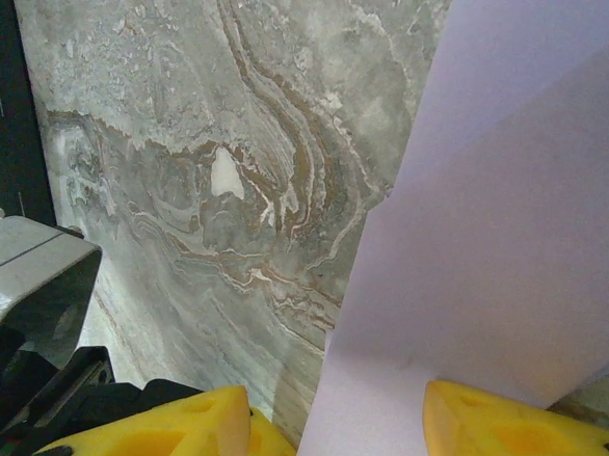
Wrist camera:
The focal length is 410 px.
Query: Tell me the sideways distance I'd have to cover to line up with the paper at <520, 208>. Give it in mm. Answer in a sentence.
Result: That's 32 mm right.
Query: Would you say the end effector should go up or down, in its camera view, to point directly at the paper at <520, 208>? Tell me briefly.
Result: Should be up.
